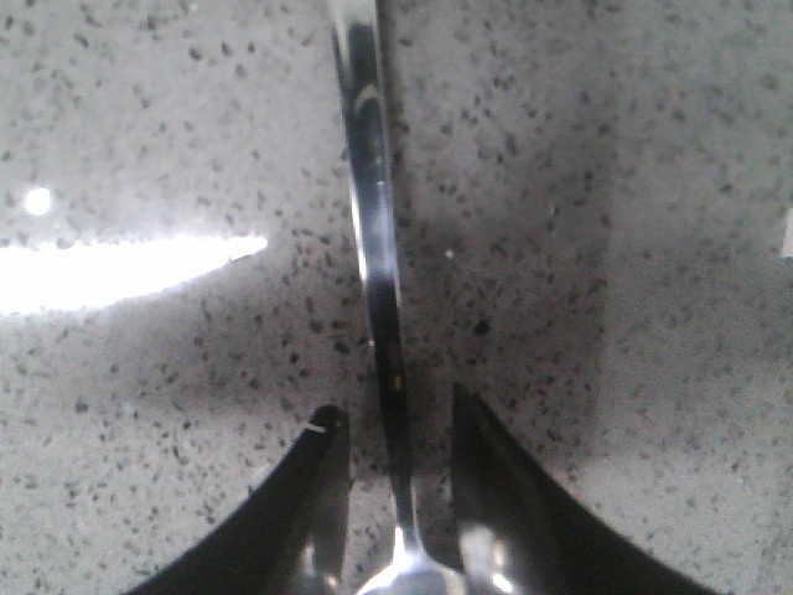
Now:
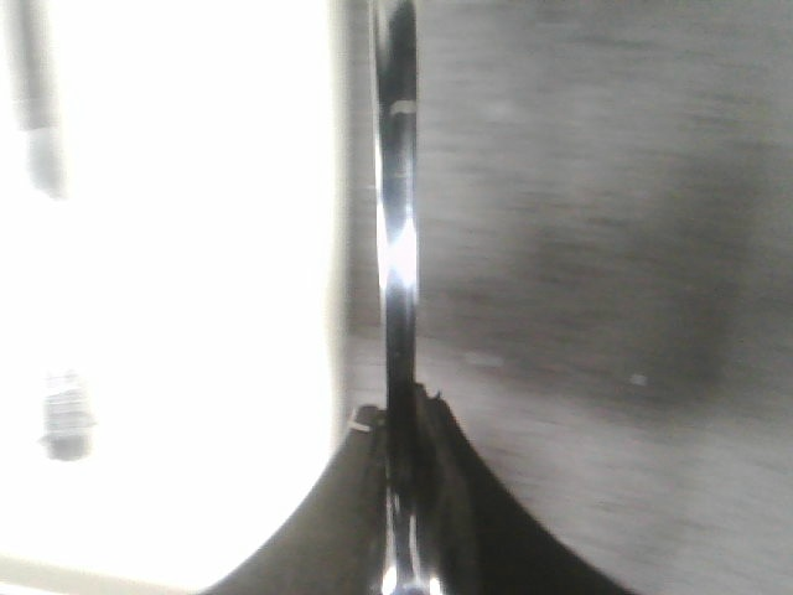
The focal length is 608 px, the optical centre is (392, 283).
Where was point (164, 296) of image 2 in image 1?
out of view
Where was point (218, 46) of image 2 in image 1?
out of view
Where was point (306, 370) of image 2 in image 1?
out of view
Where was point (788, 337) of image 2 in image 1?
[322, 309]
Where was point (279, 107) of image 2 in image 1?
out of view
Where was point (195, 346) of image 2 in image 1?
out of view
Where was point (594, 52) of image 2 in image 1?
out of view
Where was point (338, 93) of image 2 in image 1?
out of view
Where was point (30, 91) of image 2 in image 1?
out of view
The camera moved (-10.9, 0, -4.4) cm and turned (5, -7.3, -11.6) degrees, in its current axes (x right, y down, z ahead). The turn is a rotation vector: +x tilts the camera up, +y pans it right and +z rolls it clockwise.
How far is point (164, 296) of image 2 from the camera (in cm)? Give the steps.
Same point in image 1: out of view, so can't triangulate
Depth ~ 17.7 cm
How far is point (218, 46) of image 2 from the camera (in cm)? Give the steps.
Same point in image 1: out of view, so can't triangulate
Depth ~ 16.2 cm
